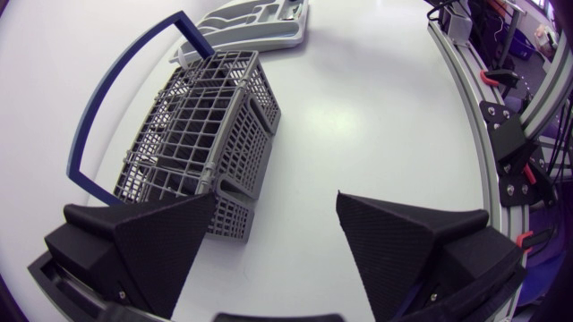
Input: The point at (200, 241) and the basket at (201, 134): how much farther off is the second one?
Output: 95 mm
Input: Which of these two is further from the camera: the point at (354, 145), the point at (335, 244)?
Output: The point at (354, 145)
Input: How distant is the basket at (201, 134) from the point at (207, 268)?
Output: 189 mm
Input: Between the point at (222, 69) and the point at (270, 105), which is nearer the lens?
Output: The point at (222, 69)
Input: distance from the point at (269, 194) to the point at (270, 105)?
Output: 121 mm
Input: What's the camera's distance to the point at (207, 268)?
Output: 231 mm
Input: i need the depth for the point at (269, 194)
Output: 262 mm
